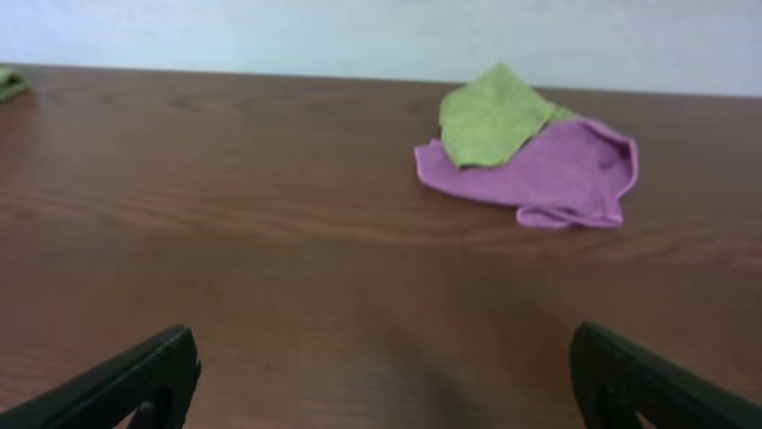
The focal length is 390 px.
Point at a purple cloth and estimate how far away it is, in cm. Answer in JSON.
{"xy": [564, 179], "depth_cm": 33.8}
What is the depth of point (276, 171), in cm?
42.1
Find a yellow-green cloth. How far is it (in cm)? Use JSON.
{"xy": [495, 112], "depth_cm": 44.2}
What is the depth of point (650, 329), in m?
0.281
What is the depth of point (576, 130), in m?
0.393
